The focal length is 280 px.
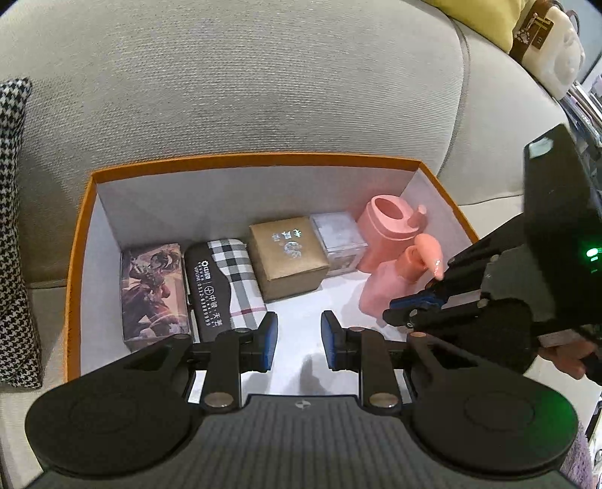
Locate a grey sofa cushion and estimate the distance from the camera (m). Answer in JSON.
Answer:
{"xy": [245, 82], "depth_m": 0.184}

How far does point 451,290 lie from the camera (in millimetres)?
159

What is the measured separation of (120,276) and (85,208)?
0.267ft

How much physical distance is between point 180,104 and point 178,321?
16.1 cm

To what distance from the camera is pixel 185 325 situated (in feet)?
0.617

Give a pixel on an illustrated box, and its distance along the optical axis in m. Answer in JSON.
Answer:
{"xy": [152, 291], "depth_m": 0.194}

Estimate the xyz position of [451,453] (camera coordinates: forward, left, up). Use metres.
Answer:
(0.037, -0.030, -0.041)

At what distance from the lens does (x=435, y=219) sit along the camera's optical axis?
0.766ft

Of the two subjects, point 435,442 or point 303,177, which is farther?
point 303,177

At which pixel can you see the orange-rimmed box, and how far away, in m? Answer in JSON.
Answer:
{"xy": [260, 160], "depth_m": 0.188}

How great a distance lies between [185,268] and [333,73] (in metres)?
0.214

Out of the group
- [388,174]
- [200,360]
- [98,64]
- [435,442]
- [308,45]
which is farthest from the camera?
[388,174]

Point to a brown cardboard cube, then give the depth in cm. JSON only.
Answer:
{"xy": [287, 258], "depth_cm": 22.4}

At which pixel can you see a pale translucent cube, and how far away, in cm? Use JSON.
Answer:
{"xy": [338, 240], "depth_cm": 24.6}

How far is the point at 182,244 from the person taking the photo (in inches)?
9.07

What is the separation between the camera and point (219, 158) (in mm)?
175

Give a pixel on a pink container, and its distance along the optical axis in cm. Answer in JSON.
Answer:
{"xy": [391, 233], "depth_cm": 23.6}

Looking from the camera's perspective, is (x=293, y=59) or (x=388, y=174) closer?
(x=293, y=59)

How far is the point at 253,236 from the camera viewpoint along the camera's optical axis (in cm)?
23.0

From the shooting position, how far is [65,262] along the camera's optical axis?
19.0cm

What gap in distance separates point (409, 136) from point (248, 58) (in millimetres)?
199

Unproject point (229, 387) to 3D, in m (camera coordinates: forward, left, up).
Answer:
(0.063, 0.018, -0.037)

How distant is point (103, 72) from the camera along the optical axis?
12.9 centimetres
